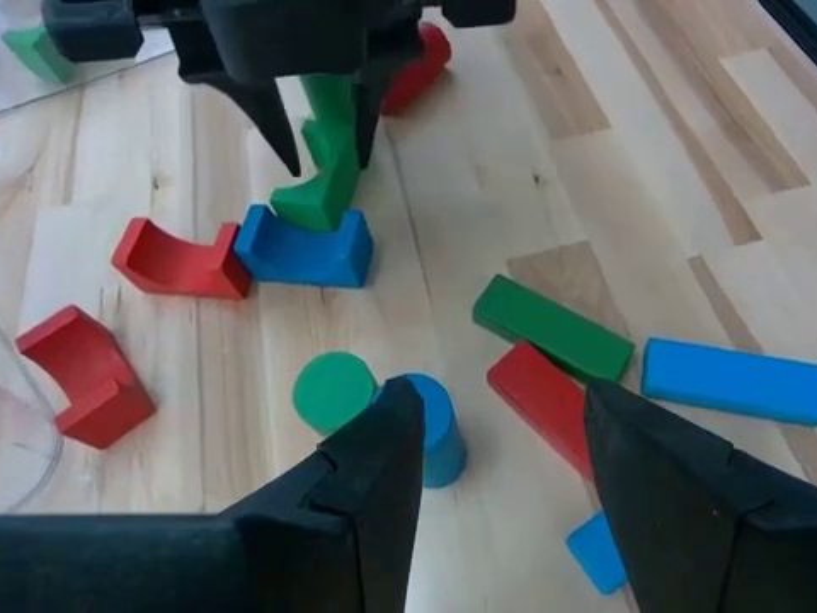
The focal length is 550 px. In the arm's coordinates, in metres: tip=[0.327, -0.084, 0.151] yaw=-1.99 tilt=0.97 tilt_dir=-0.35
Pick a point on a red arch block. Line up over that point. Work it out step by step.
Red arch block: at (177, 266)
Spot straight below the gripper: (513, 556)
Offset right in the picture: about -0.170 m
Offset up in the picture: about 0.141 m
Picture right, in the arm's axes = (cos(yaw), sin(yaw)) = (cos(-1.99), sin(-1.99)) = (-0.407, -0.913)
Picture up, in the arm's axes = (-sin(yaw), cos(yaw)) = (0.913, -0.407)
Move = offset right * picture right + offset up * picture up = -0.170 * (-0.407, -0.913) + 0.141 * (0.913, -0.407) = (0.198, 0.098) m
Target = tip + move = (0.327, -0.084) + (0.198, 0.098) = (0.525, 0.014) m
Distance to move = sqrt(0.198^2 + 0.098^2) = 0.221 m
Lined up before the move (within 0.02 m)? 0.221 >= 0.02, so no
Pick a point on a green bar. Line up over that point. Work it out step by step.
Green bar: at (518, 314)
Spot straight below the gripper: (513, 556)
Offset right in the picture: about 0.008 m
Offset up in the picture: about 0.102 m
Picture right, in the arm's axes = (cos(yaw), sin(yaw)) = (cos(-1.99), sin(-1.99)) = (-0.407, -0.913)
Picture up, in the arm's axes = (-sin(yaw), cos(yaw)) = (0.913, -0.407)
Move = offset right * picture right + offset up * picture up = 0.008 * (-0.407, -0.913) + 0.102 * (0.913, -0.407) = (0.090, -0.049) m
Target = tip + move = (0.327, -0.084) + (0.090, -0.049) = (0.417, -0.133) m
Distance to move = sqrt(0.090^2 + (-0.049)^2) = 0.102 m
Lined up before the move (within 0.02 m)? 0.102 >= 0.02, so no
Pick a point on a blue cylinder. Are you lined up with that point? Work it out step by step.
Blue cylinder: at (445, 450)
Spot straight below the gripper: (513, 556)
Offset right in the picture: about -0.023 m
Offset up in the picture: about 0.026 m
Picture right, in the arm's axes = (cos(yaw), sin(yaw)) = (cos(-1.99), sin(-1.99)) = (-0.407, -0.913)
Picture up, in the arm's axes = (-sin(yaw), cos(yaw)) = (0.913, -0.407)
Move = offset right * picture right + offset up * picture up = -0.023 * (-0.407, -0.913) + 0.026 * (0.913, -0.407) = (0.033, 0.010) m
Target = tip + move = (0.327, -0.084) + (0.033, 0.010) = (0.360, -0.074) m
Distance to move = sqrt(0.033^2 + 0.010^2) = 0.034 m
Lined up (within 0.02 m)? 0.034 >= 0.02, so no
